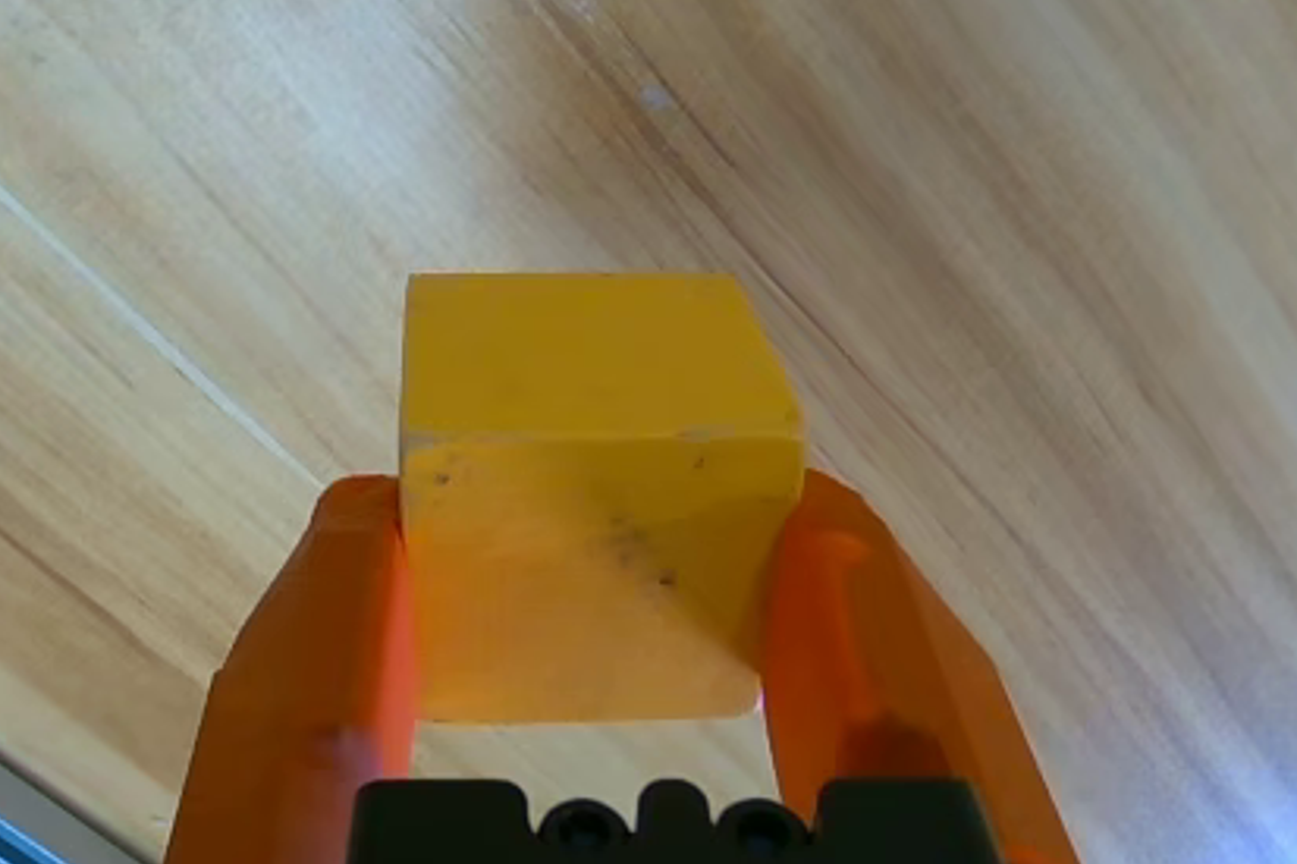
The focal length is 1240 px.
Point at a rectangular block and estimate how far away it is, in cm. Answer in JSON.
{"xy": [601, 425], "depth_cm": 12.5}
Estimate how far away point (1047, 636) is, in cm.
26.8
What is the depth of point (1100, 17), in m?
0.202
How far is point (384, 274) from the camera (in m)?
0.228
